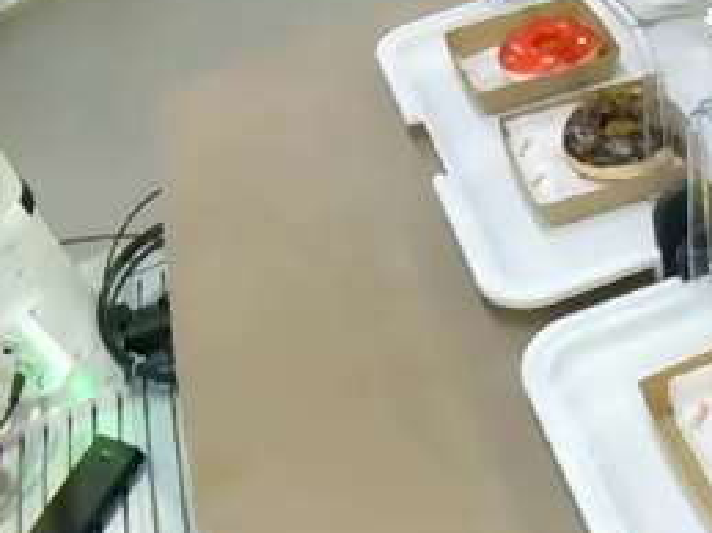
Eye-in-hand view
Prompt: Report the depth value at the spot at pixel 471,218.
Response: Relative to the camera, the spot at pixel 471,218 sits at a depth of 769 millimeters.

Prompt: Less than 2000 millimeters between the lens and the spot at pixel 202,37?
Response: no

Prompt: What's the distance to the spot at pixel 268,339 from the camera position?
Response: The spot at pixel 268,339 has a depth from the camera of 780 millimeters.

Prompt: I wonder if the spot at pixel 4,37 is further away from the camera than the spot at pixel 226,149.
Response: yes

